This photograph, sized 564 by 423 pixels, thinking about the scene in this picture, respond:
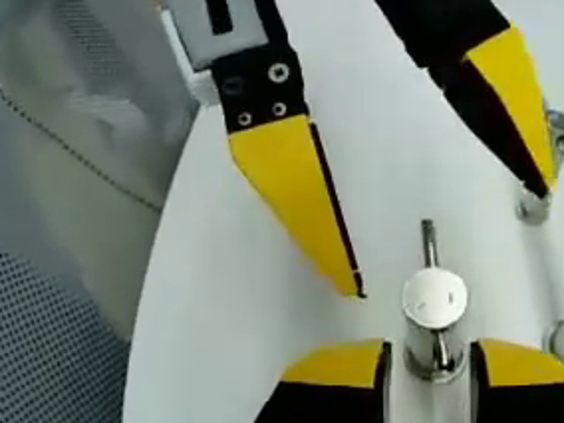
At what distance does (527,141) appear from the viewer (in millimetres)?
99

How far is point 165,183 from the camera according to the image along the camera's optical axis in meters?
0.318

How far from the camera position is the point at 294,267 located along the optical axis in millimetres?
209

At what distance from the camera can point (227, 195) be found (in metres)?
0.251

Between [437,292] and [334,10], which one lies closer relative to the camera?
[437,292]

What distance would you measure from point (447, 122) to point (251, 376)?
0.597 ft

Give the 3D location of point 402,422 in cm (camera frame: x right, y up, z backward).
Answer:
(4.2, -8.6, -15.1)

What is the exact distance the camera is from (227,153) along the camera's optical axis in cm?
27.3

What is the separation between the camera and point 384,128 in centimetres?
24.9

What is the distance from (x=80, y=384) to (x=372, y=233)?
19.8 cm

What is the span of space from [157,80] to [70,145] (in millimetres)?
89

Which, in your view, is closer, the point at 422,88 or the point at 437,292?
the point at 437,292

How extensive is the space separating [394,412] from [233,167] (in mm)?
170

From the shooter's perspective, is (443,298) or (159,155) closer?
(443,298)

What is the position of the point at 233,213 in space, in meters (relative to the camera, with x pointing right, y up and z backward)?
(-0.028, -0.002, -0.242)

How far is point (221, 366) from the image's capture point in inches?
7.44

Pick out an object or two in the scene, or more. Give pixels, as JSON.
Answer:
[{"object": "thin cotter pin", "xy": [427, 247]}]

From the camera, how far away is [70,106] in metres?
0.269
